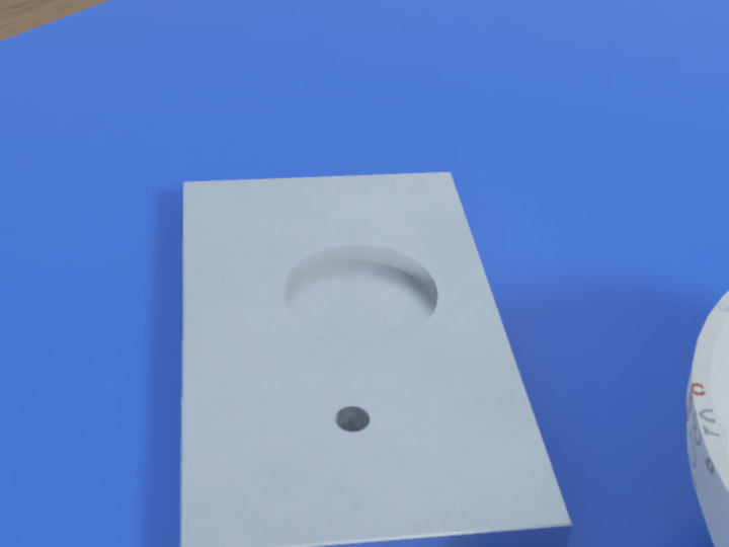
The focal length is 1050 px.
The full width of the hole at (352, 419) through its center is 1.0 centimeters.
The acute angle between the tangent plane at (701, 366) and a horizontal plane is 0 degrees.
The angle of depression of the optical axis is 39 degrees.
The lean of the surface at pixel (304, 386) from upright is 90 degrees.
